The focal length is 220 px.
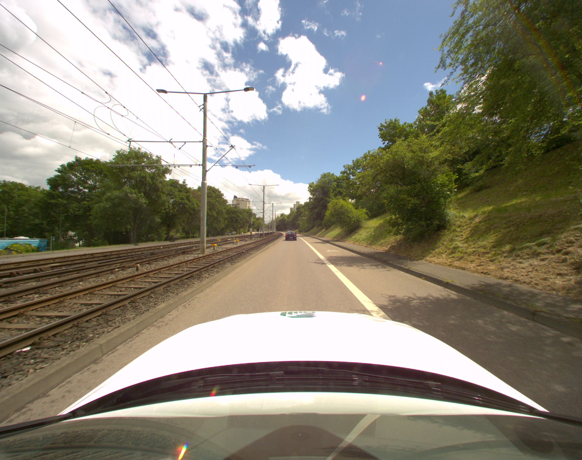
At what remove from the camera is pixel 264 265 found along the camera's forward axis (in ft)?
31.6

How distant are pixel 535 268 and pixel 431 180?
674 centimetres

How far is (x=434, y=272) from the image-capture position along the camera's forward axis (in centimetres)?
679

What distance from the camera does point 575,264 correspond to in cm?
495

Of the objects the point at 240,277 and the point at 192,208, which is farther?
the point at 192,208

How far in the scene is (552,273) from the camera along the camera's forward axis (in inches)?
200

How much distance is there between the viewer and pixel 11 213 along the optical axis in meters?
47.6

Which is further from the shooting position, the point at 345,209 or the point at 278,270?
the point at 345,209

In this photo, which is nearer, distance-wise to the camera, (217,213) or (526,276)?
(526,276)

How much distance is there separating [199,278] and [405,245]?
10.8m

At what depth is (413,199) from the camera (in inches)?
414

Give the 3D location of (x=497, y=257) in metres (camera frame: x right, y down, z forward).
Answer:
(6.31, 0.89, 6.78)

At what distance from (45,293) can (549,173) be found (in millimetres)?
22262

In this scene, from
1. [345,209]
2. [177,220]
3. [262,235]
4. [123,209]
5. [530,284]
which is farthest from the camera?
[262,235]

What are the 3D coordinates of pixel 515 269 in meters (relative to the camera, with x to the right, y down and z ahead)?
(5.92, 1.09, 5.85)

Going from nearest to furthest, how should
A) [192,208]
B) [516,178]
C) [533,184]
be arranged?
[533,184] < [516,178] < [192,208]

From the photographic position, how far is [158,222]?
2744 cm

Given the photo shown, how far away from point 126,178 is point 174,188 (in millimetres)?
7622

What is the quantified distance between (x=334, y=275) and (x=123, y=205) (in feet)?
76.2

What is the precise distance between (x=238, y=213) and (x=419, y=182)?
208ft

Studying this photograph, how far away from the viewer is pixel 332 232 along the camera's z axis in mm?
38106

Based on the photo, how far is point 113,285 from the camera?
5.95 m

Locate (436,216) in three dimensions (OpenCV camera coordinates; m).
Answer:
(7.39, -0.64, 11.41)
